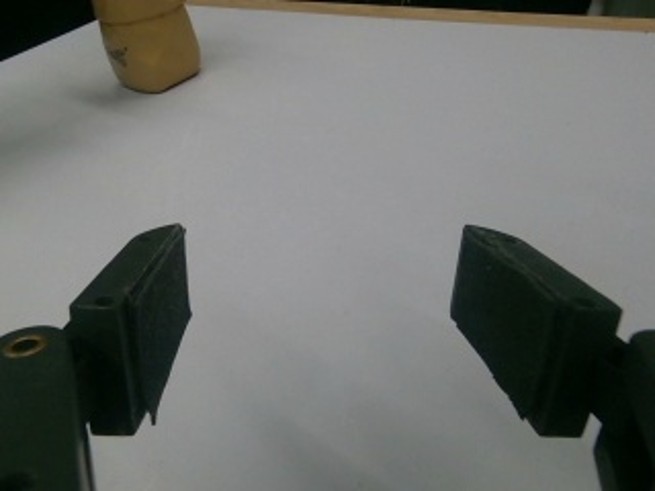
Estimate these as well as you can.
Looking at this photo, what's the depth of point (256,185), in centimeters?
approx. 24.9 centimeters
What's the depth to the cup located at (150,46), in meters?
approx. 0.339 meters
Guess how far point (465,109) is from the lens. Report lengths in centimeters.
approx. 28.7 centimeters
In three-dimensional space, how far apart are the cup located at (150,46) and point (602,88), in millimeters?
approx. 318 millimeters
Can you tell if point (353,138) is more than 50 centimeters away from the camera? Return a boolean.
false
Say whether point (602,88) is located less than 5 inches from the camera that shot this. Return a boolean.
false
